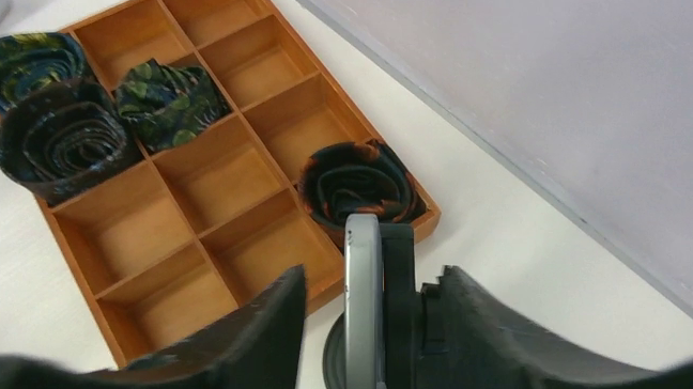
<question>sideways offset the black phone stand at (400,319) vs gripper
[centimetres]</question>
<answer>0.8 right</answer>
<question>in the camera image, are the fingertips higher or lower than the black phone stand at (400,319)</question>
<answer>higher</answer>
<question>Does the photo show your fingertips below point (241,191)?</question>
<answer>yes</answer>
